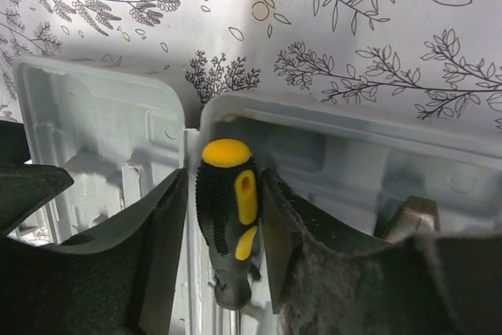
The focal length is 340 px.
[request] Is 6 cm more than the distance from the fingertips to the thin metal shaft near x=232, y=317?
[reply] no
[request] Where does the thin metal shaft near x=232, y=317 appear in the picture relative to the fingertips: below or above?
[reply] In the picture, the thin metal shaft near x=232, y=317 is below the fingertips.
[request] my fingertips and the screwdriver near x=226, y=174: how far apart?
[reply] I'd put it at 0.024 m.
